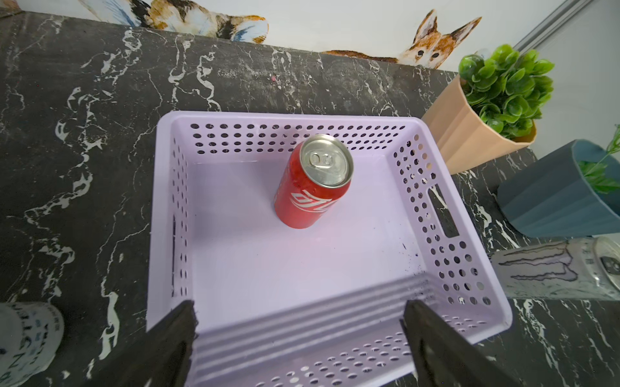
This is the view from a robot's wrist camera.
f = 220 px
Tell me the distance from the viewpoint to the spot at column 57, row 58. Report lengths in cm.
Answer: 29.7 centimeters.
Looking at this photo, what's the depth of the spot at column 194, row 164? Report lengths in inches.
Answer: 11.0 inches.
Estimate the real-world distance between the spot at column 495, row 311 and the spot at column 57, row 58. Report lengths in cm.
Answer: 64.0 centimeters.
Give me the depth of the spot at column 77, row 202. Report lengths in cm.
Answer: 23.8 centimeters.
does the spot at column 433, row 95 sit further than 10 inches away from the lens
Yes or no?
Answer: Yes.
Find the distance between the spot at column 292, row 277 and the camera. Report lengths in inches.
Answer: 10.4 inches.
